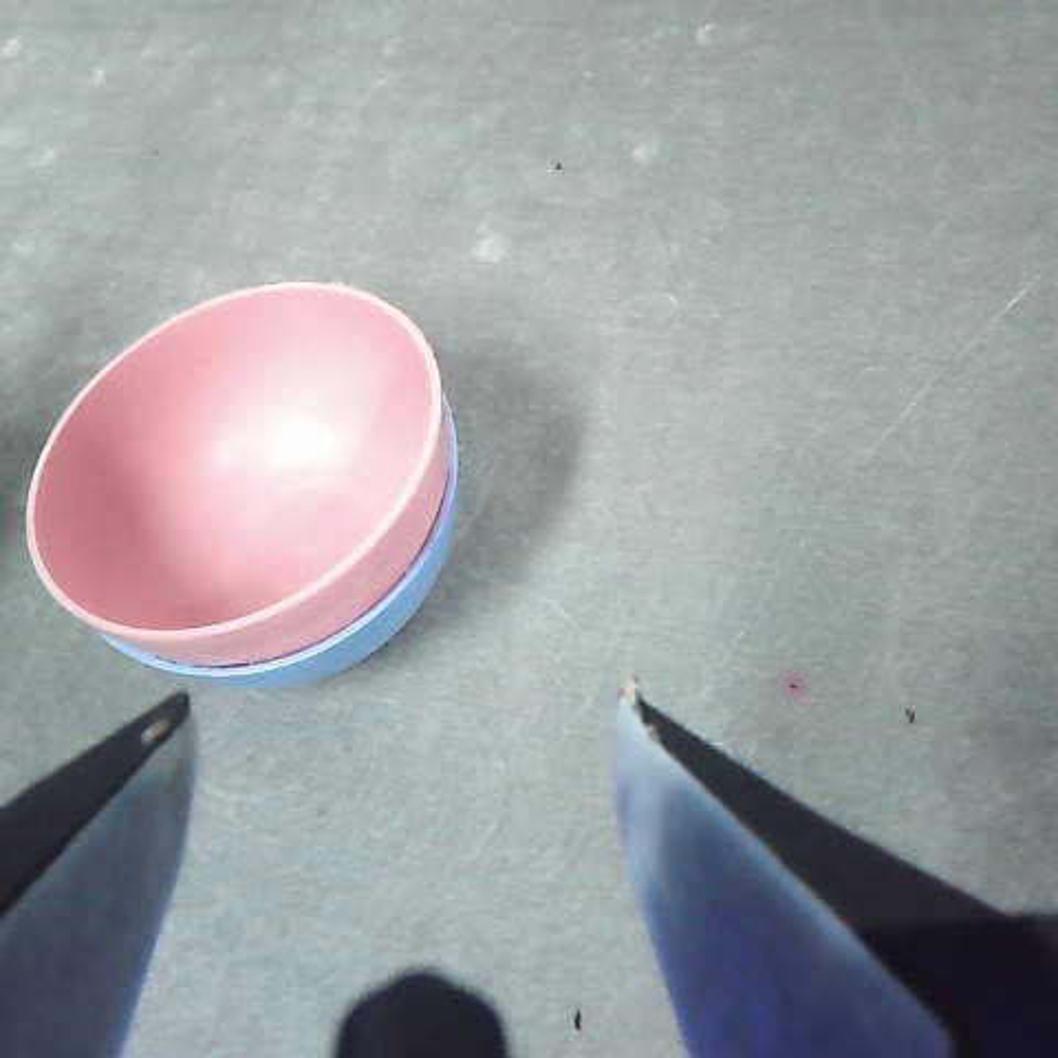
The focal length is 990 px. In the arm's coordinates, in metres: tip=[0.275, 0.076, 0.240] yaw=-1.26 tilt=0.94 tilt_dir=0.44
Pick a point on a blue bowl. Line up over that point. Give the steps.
Blue bowl: at (355, 640)
Spot straight below the gripper: (521, 972)
Offset right in the image ≈ -0.043 m
Offset up in the image ≈ 0.087 m
Image right, in the arm's axes = (cos(yaw), sin(yaw)) = (cos(-1.26), sin(-1.26)) = (0.306, -0.952)
Image up, in the arm's axes = (-sin(yaw), cos(yaw)) = (0.952, 0.306)
Move = offset right · image right + offset up · image up = -0.043 · (0.306, -0.952) + 0.087 · (0.952, 0.306) = (0.070, 0.068) m
Target = tip + move = (0.275, 0.076) + (0.070, 0.068) = (0.345, 0.144) m
Distance to move = √(0.070² + 0.068²) = 0.098 m
Lined up already (within 0.02 m)? 0.098 ≥ 0.02, so no
